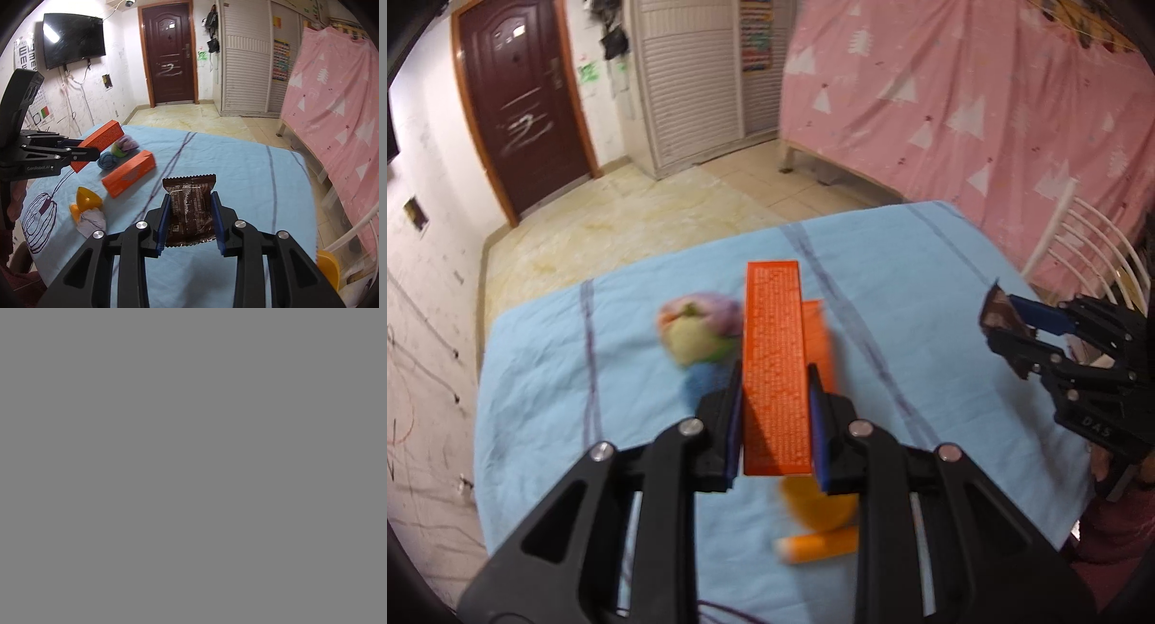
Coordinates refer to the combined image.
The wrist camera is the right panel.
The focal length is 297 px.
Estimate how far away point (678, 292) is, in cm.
23.2
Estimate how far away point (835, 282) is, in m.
0.25
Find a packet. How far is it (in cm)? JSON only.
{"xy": [993, 312], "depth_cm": 14.8}
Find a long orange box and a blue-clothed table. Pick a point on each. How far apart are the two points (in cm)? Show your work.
Long orange box: pixel (773, 312), depth ≈ 11.7 cm
Blue-clothed table: pixel (545, 384), depth ≈ 17.2 cm
Difference in the image plane ≈ 18.8 cm
Depth difference = 17.2 - 11.7 = 5.5 cm
Total distance = sqrt(difference in the image plane^2 + depth difference^2) = sqrt(18.8^2 + 5.5^2) = 19.6 cm
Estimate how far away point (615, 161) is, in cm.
200.3
